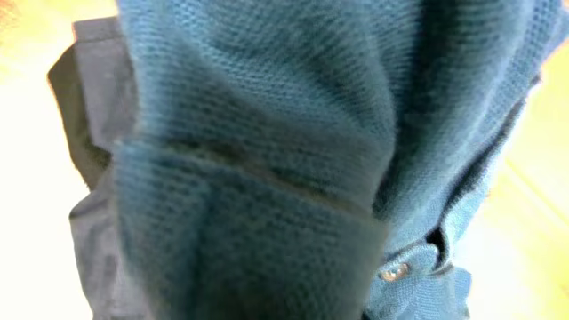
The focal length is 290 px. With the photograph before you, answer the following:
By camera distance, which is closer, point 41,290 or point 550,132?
point 41,290

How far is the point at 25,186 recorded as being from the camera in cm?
22.7

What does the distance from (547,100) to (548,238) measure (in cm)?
23.3

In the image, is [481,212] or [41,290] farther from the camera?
[481,212]

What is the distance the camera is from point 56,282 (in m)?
0.237

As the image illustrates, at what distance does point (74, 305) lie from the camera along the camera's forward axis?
242mm

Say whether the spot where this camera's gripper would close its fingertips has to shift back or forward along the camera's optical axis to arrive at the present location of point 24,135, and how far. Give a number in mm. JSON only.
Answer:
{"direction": "forward", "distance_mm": 133}

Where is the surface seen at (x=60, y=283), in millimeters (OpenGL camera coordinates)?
(-187, -102, -238)

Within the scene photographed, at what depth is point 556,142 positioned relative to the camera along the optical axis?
1.563 ft

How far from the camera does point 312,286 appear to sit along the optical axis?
0.061 m

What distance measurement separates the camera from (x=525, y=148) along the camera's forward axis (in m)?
0.448

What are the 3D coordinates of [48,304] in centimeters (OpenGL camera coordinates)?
(-19.5, -11.8, -23.6)

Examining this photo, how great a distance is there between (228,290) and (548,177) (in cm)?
60.7

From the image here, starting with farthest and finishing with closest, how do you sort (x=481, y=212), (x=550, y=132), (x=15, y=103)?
(x=550, y=132) → (x=481, y=212) → (x=15, y=103)

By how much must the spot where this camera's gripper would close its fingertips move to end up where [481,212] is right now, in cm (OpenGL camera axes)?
(29.1, -4.3, -32.7)

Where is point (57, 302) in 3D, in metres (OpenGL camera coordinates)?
(-0.190, -0.118, -0.238)

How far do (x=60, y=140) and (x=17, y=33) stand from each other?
3.61 inches

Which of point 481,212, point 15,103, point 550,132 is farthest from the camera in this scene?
point 550,132

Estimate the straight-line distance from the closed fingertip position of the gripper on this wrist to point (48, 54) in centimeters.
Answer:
27.1

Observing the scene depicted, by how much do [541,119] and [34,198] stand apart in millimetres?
665

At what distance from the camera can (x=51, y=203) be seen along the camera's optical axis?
23.3 centimetres

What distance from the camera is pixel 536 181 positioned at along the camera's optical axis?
0.462 m

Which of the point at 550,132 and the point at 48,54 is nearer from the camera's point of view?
the point at 48,54

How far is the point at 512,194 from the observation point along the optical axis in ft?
1.465

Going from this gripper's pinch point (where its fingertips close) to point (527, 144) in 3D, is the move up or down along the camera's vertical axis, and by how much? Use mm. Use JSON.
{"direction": "up", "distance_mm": 59}

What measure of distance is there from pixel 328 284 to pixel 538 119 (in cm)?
56.8
